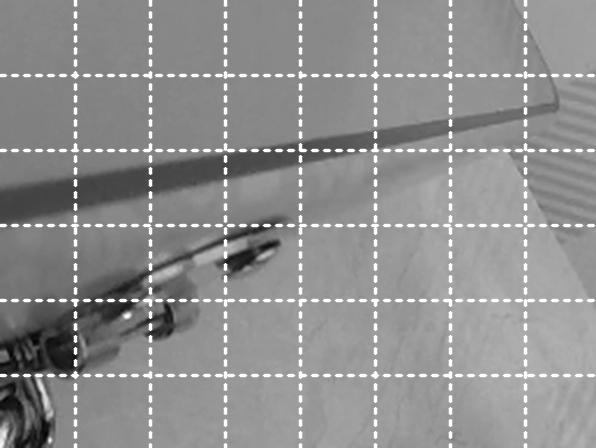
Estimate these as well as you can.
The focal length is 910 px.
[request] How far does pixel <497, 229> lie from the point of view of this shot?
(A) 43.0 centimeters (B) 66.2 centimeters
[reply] A
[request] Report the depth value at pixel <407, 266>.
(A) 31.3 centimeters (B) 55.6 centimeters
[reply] A
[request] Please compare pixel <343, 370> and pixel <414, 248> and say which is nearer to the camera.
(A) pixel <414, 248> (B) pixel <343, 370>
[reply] B
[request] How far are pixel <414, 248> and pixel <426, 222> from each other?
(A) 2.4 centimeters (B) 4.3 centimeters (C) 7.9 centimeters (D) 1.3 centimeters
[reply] A
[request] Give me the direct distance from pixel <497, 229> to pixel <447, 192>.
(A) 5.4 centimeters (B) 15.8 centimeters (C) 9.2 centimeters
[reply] A
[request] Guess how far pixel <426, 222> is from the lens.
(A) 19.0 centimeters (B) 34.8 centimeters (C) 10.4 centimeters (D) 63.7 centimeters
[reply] B
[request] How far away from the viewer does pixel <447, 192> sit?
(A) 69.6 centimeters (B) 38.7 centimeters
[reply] B
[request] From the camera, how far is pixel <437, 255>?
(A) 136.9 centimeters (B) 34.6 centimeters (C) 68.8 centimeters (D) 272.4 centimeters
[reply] B
